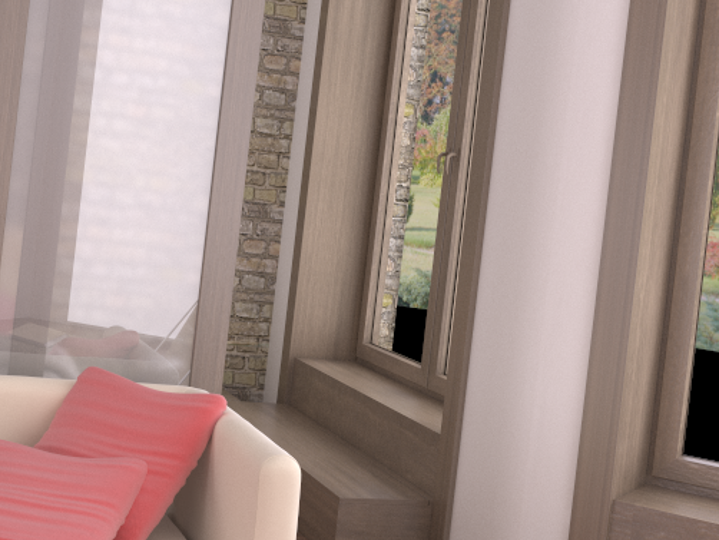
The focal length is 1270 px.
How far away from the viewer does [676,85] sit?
13.9ft

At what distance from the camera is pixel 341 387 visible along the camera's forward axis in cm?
588

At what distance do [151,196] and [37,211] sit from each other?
1.10 feet

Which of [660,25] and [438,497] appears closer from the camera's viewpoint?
[660,25]

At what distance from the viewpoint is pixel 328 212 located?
21.3 ft

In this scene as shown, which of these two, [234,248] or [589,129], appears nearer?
[234,248]

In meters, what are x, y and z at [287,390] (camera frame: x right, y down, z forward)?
(-0.37, 0.61, 6.52)

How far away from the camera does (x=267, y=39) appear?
6744 millimetres

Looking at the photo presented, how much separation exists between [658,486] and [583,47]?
1.51 metres

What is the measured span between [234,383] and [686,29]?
3465 millimetres

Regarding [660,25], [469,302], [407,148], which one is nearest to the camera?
[660,25]

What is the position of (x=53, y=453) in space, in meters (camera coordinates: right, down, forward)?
(-0.79, 0.47, 3.26)

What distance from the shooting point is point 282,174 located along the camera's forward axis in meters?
6.85

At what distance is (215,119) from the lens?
380cm

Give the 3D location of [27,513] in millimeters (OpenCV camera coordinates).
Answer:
(-753, 552, 2880)

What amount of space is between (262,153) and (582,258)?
116 inches

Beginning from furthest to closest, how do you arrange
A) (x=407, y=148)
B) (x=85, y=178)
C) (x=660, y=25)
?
(x=407, y=148) > (x=660, y=25) > (x=85, y=178)

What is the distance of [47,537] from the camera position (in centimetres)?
280

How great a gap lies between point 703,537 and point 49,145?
2.31 metres

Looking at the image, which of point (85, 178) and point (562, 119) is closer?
point (85, 178)

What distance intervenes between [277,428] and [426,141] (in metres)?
1.52

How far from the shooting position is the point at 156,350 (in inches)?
150

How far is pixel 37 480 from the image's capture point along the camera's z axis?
3.02 m
